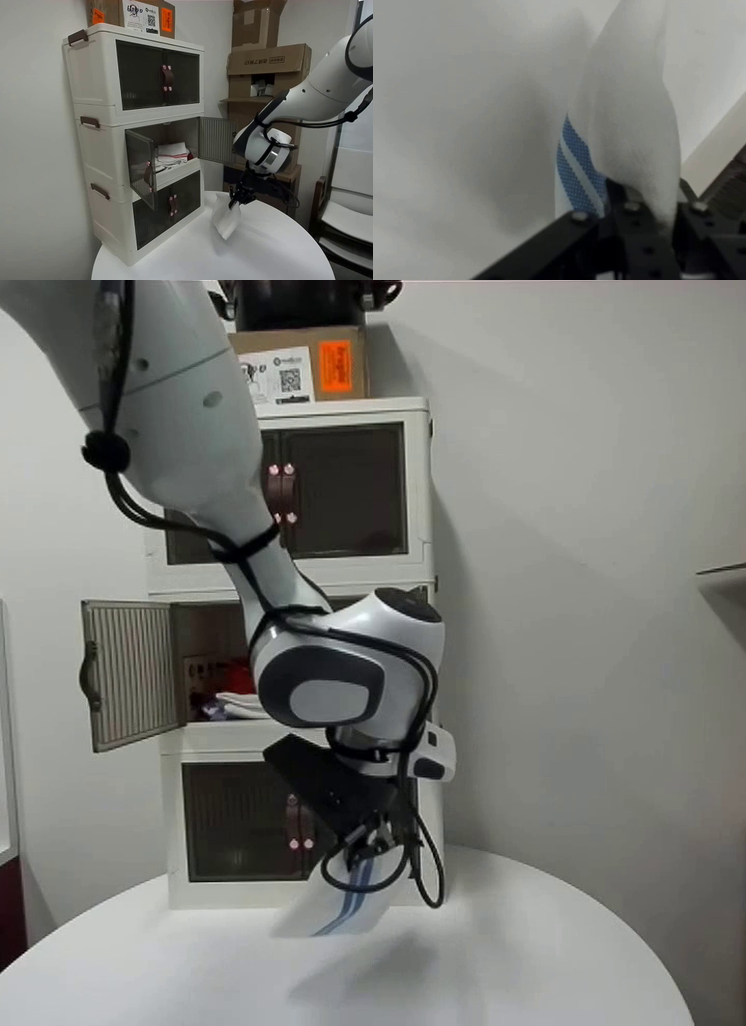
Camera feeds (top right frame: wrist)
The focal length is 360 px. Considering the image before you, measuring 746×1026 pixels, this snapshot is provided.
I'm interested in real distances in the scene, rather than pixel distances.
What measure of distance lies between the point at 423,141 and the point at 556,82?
4.55 inches

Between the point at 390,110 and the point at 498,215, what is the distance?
13.5 cm

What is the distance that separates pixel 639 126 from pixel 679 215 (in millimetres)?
37

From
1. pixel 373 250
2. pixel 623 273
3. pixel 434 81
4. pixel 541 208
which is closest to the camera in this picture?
pixel 623 273

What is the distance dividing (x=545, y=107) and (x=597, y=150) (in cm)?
16.4

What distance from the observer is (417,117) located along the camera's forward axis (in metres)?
0.273

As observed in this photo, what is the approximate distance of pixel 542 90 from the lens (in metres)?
0.307

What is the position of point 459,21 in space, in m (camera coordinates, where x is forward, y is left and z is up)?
(0.262, 0.070, 0.083)

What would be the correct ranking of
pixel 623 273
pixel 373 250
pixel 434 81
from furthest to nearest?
pixel 373 250, pixel 434 81, pixel 623 273

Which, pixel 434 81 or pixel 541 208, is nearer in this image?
pixel 434 81

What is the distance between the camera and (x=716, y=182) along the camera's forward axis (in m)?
0.373

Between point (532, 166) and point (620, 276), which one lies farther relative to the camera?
point (532, 166)

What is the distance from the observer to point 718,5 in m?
0.345

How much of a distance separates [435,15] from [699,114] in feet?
0.917

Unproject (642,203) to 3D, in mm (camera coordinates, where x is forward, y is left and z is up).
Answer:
(132, -31, -23)

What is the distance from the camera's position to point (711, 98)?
390mm

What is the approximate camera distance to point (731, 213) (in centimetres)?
34.6

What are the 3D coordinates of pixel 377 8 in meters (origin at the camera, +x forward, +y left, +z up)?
(0.235, 0.112, 0.081)

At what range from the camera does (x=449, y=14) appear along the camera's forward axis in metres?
0.257

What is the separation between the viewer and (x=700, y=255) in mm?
117

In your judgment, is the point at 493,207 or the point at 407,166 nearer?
the point at 407,166

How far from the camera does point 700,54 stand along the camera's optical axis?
14.15 inches

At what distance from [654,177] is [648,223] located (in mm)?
27
